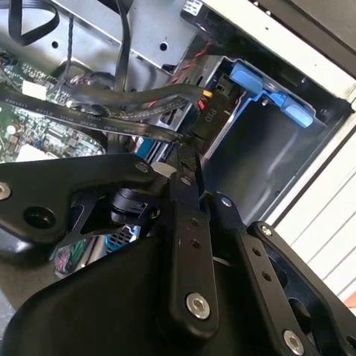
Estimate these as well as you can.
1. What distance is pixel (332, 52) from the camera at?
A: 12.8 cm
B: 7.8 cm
A
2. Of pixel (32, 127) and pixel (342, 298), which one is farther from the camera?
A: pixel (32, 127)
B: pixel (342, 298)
B
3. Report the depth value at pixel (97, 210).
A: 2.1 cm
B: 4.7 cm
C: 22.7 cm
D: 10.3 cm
D
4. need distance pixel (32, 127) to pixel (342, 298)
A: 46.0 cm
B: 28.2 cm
A
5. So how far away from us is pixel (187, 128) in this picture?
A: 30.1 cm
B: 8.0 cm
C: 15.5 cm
C
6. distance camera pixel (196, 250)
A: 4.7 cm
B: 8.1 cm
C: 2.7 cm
B
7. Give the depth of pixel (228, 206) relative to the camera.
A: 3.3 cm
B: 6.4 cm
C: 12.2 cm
C
